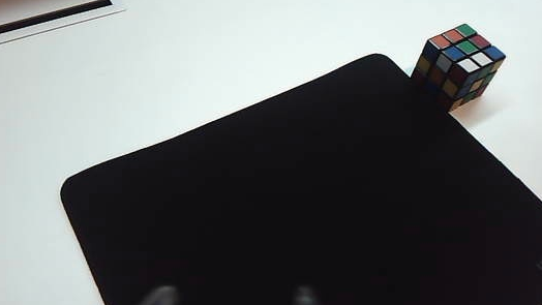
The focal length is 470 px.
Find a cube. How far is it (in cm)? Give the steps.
Position in the image: (458, 62)
Opposite edges: (431, 96), (480, 35)
Size in the image = sqrt((480 - 431)^2 + (96 - 35)^2) = 78 px
Actual size: about 7.8 cm
Distance = focal length * actual size / size in the image = 470 * 7.8 / 78 = 47.0 cm
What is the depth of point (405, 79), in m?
0.513
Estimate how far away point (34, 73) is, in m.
0.465
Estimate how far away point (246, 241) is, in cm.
37.6
